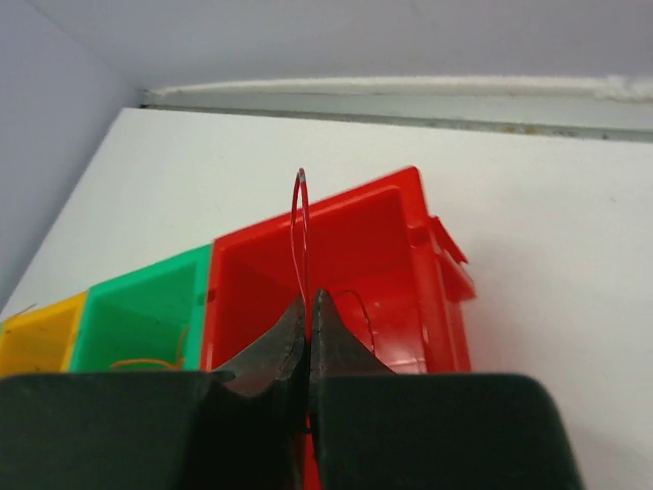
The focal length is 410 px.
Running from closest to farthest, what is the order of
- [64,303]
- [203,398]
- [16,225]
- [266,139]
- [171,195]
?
[203,398], [64,303], [266,139], [171,195], [16,225]

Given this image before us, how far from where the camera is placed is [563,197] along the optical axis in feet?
0.688

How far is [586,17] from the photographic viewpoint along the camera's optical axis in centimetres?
20.5

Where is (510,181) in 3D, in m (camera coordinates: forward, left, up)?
(0.230, -0.104, 0.038)

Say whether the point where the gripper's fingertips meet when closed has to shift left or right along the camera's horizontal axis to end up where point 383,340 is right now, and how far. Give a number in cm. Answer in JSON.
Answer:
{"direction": "right", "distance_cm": 3.6}

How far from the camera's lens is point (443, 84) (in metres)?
0.292

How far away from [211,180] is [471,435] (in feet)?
1.297

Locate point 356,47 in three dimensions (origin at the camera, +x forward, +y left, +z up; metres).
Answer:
(0.321, -0.023, 0.160)

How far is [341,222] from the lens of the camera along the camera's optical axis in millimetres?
187

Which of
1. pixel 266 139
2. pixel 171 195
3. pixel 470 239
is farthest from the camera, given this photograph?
pixel 171 195

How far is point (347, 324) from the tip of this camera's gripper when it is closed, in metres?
0.096

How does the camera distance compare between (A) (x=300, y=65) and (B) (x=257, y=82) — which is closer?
(A) (x=300, y=65)

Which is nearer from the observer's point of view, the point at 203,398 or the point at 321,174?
the point at 203,398

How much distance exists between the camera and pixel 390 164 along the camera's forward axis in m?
0.282

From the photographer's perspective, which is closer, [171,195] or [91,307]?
[91,307]

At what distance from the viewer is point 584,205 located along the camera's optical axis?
0.665 ft

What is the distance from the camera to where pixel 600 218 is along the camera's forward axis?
19.6 centimetres

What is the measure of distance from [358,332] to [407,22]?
0.677ft

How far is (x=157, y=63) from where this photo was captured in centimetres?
55.4

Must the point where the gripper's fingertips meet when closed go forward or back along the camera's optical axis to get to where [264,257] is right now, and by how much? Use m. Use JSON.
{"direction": "forward", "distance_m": 0.066}

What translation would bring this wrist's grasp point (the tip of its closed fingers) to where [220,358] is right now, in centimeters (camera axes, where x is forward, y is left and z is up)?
(4.2, 4.6, -3.3)

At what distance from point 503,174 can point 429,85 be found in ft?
0.342

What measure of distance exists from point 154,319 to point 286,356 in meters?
0.239

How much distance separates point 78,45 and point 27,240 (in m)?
0.278

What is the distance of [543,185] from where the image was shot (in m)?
0.219

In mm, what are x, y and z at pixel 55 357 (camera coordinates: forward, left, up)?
(341, 234, -94)

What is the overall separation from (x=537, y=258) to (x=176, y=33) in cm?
44.7
